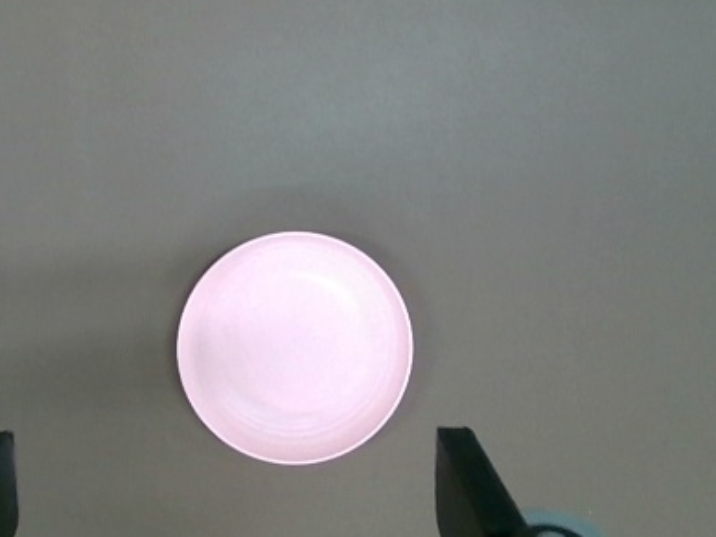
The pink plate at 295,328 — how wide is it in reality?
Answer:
About 7.7 inches across.
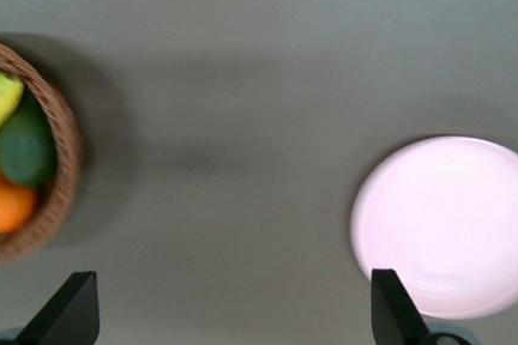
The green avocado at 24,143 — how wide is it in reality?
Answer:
About 2.4 inches across.
